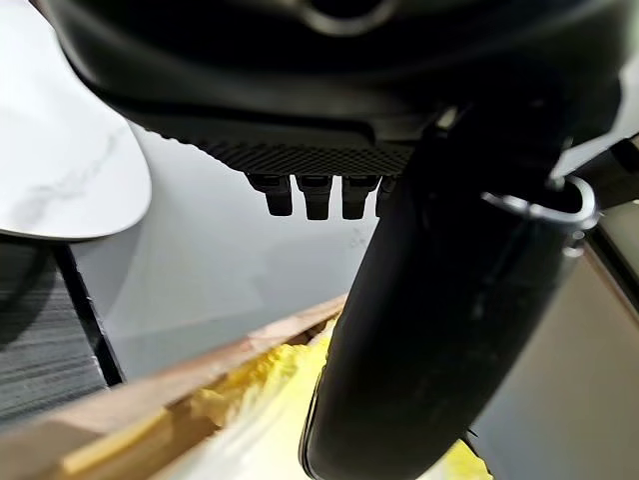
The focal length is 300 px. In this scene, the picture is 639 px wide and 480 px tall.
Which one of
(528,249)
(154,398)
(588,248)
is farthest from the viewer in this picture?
(588,248)

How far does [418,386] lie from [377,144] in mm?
49

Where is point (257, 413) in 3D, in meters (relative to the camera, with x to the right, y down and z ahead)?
(-0.037, 0.075, 0.142)

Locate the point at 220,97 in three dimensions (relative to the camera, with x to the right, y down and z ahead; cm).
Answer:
(-2.0, -2.7, 5.2)

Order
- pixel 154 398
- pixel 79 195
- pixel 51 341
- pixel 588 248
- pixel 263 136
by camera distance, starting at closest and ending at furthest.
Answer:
pixel 263 136, pixel 154 398, pixel 588 248, pixel 79 195, pixel 51 341

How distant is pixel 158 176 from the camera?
82.0cm

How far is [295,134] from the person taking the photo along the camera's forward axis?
6.2 centimetres

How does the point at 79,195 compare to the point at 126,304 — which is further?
the point at 126,304

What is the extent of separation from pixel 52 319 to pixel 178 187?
0.446 m

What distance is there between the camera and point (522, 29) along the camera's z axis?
0.040 m

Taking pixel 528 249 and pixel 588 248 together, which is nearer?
pixel 528 249

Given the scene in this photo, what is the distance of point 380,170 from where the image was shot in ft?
0.262

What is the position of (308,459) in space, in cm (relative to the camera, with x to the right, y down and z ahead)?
(-0.8, 5.9, 8.7)

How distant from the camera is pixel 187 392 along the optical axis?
4.91 inches

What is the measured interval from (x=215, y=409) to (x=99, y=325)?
2.809 ft

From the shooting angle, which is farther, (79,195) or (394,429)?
(79,195)

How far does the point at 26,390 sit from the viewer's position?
619 millimetres

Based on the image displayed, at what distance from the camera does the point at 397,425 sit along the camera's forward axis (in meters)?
0.062

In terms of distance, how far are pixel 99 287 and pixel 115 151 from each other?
36.2 centimetres

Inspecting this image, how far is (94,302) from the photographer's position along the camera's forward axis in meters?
0.806

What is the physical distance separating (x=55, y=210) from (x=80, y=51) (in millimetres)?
596

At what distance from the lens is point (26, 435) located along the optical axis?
0.078 metres

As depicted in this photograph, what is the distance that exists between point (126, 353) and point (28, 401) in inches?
7.83
